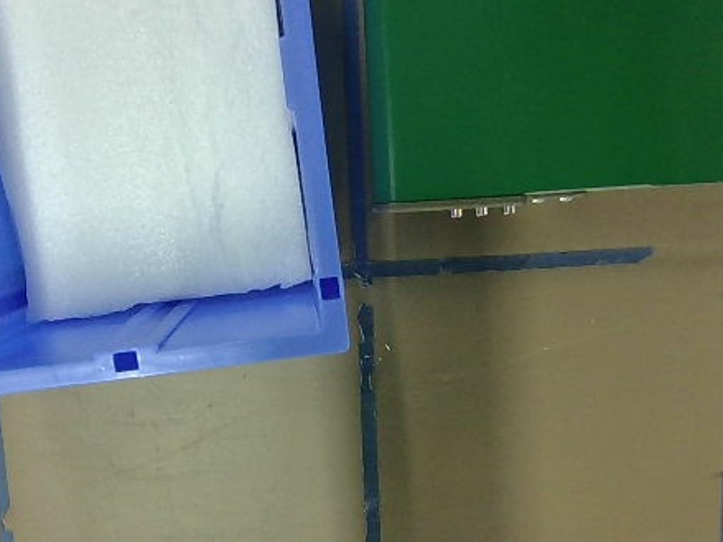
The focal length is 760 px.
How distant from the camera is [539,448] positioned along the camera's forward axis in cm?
50.3

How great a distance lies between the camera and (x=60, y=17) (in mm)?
417

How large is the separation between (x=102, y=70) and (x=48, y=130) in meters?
0.046

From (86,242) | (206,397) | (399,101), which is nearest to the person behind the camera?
(399,101)

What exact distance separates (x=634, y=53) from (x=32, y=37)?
0.322 meters

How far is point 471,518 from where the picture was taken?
50.4 cm

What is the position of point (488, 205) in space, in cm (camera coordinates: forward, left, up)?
(40.7, -6.6, 3.4)

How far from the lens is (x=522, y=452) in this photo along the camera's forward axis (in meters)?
0.502

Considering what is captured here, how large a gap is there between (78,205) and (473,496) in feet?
1.013

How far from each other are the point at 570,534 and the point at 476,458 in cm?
8.4

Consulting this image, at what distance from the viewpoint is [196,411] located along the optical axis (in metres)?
0.481

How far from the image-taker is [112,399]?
476mm

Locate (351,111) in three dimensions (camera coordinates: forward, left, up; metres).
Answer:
(0.469, 0.006, 0.097)

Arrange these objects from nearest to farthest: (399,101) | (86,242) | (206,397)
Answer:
(399,101)
(86,242)
(206,397)

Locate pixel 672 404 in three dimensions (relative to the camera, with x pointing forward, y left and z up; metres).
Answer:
(0.507, -0.203, -0.088)

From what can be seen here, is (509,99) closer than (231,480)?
Yes

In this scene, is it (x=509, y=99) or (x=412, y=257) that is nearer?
(x=509, y=99)

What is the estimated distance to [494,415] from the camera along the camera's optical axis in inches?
19.60

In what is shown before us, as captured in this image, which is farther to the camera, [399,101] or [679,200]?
[679,200]

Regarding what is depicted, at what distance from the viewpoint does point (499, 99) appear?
403 mm

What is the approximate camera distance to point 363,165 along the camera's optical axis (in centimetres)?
47.3

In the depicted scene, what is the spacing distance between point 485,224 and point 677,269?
0.128 metres

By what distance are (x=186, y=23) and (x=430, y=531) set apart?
13.76 inches
